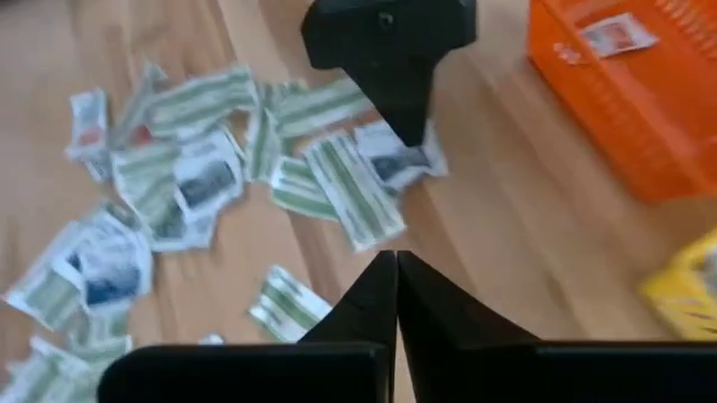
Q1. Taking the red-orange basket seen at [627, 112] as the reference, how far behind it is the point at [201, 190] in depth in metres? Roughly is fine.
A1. 0.07

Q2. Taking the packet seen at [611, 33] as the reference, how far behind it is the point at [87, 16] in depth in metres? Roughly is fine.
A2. 0.08

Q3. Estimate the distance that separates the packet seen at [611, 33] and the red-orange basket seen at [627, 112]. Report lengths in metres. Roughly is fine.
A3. 0.10

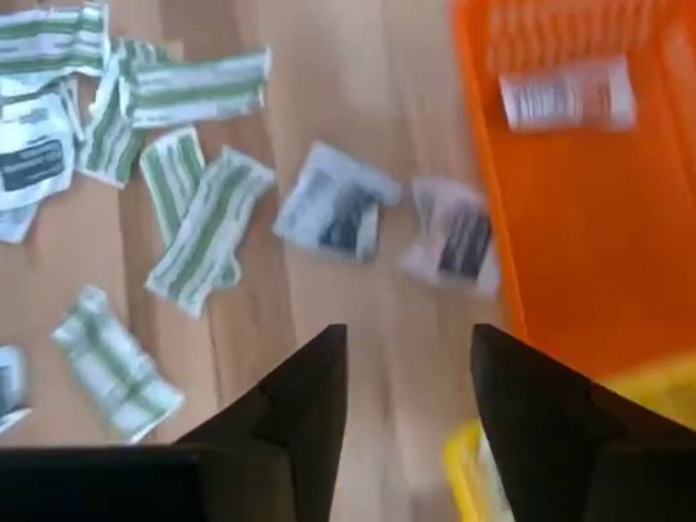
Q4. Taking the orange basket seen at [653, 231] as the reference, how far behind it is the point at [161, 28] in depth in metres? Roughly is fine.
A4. 0.05

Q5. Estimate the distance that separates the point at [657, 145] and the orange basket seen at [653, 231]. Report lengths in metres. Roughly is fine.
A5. 0.04

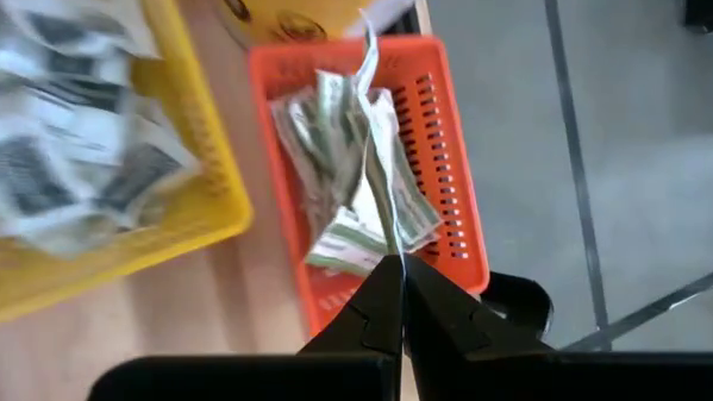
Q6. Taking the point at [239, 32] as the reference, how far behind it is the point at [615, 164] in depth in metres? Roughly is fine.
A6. 1.47

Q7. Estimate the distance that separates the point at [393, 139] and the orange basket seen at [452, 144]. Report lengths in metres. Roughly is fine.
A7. 0.04

